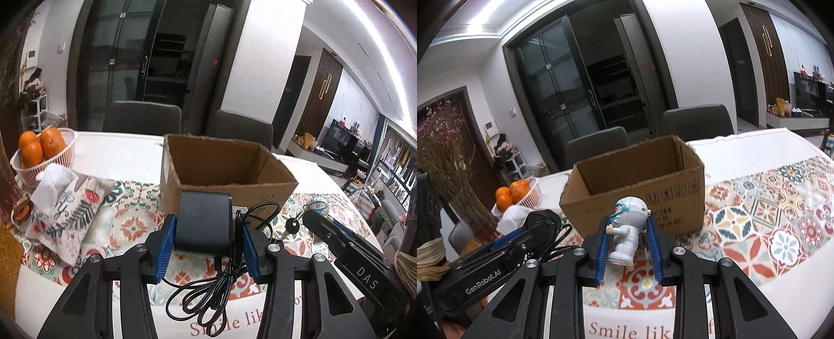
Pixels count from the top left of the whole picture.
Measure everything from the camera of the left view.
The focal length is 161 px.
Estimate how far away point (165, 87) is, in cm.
275.1
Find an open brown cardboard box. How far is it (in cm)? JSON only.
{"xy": [224, 168], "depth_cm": 38.5}
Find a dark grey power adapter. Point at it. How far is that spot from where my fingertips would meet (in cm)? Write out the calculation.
Where the fingertips would meet: pixel (206, 219), depth ≈ 13.1 cm
Dark grey power adapter: pixel (204, 219), depth ≈ 11.1 cm
Ahead = object depth - fingertip depth = 11.1 - 13.1 = -2.0 cm
Right of the fingertips ≈ -0.1 cm
Down from the fingertips ≈ -0.5 cm
Total distance = sqrt(ahead^2 + right^2 + down^2) = sqrt((-2.0)^2 + (-0.1)^2 + (-0.5)^2) = 2.1 cm
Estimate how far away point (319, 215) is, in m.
0.12
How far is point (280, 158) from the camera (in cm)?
73.9
